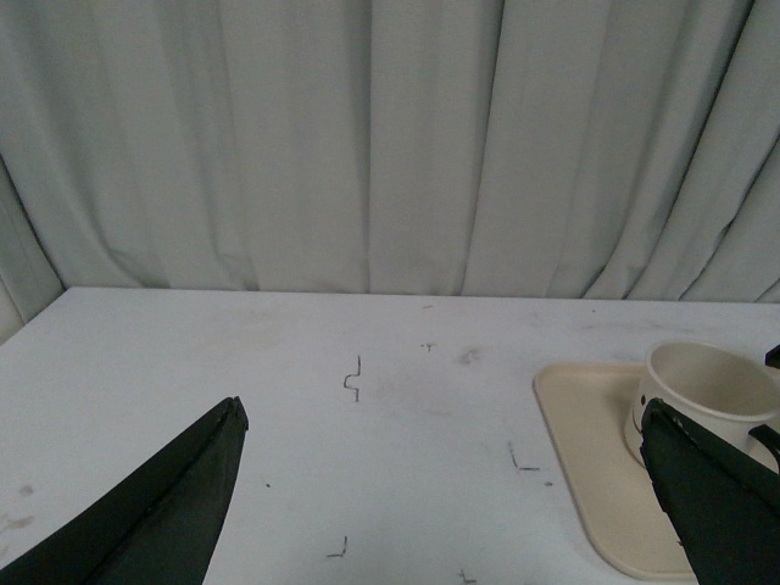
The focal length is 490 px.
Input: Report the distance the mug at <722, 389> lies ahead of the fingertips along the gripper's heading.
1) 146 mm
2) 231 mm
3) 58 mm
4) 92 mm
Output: 2) 231 mm
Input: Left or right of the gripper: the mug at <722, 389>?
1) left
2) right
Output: 2) right
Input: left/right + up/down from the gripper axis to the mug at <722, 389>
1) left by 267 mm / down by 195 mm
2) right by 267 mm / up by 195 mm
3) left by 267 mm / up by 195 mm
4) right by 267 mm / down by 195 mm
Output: 4) right by 267 mm / down by 195 mm
